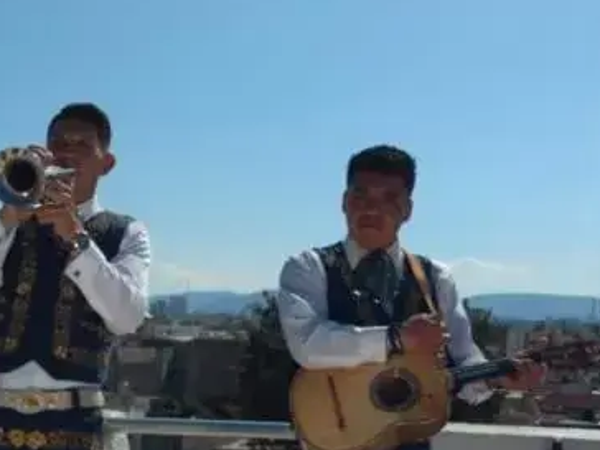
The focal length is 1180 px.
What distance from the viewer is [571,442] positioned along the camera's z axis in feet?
11.9

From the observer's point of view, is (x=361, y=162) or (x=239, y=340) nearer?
(x=361, y=162)

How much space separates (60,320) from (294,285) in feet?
2.11

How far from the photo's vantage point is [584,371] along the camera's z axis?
3455mm

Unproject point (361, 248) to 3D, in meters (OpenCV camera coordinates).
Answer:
(0.18, 0.07, 3.36)

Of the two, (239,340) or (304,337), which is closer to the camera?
(304,337)

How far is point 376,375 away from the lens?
3.18m

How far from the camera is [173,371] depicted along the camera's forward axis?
4108 centimetres

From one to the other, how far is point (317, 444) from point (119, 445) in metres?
1.38

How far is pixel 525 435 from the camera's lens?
3643mm

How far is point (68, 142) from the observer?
10.7 feet

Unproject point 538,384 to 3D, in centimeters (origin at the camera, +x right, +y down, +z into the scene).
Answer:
(66, 44, 325)

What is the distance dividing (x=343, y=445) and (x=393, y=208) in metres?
0.68

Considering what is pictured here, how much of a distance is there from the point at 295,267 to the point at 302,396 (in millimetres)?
362

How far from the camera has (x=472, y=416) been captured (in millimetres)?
21620

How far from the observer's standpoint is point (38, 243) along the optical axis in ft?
10.6

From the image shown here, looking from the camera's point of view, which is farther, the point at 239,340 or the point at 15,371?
the point at 239,340

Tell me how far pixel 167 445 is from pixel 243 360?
3.25 m

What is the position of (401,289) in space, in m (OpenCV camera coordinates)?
(0.29, 0.18, 3.33)

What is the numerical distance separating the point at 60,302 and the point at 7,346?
185 millimetres

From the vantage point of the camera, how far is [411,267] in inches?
133
